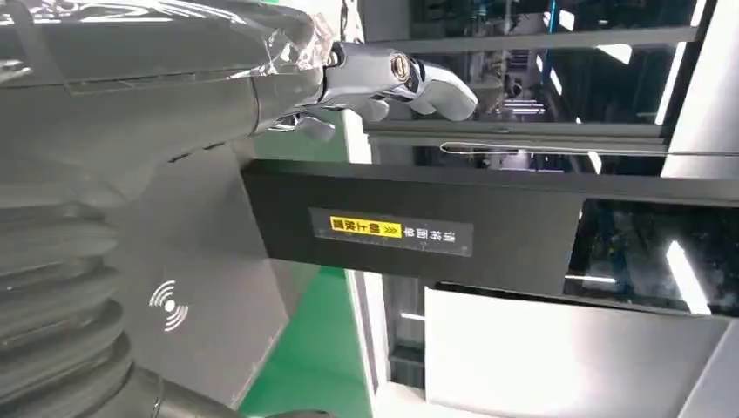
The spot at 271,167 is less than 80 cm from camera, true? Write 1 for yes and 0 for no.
1
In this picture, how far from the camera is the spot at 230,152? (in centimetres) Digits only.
46.3
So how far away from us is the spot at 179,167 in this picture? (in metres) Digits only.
0.388
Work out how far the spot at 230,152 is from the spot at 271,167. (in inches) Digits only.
2.1
